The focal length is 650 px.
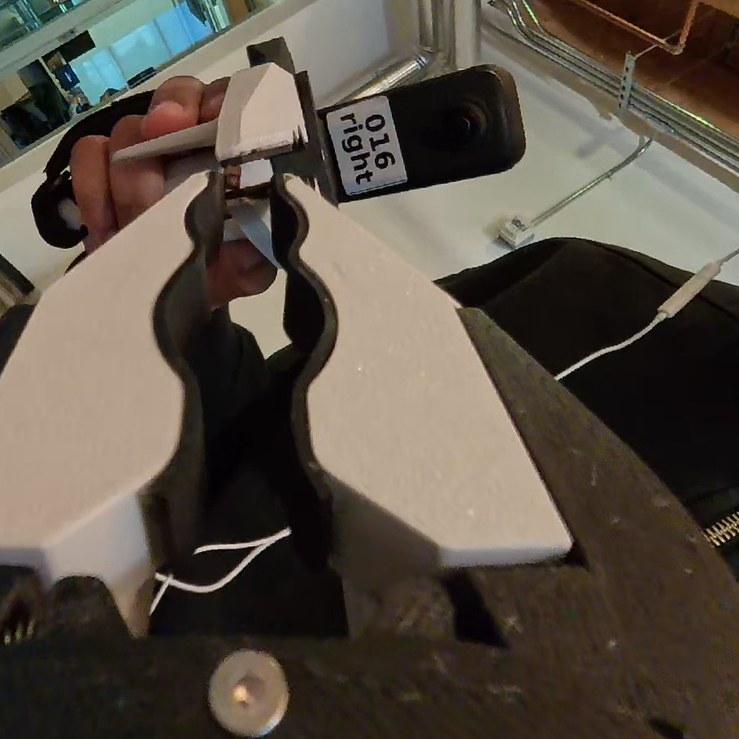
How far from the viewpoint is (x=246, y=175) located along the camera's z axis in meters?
0.151

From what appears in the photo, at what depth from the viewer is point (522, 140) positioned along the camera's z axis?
269mm

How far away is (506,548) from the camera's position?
72mm

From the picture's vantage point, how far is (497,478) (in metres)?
0.078

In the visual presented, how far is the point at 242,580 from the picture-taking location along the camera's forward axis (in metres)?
0.306
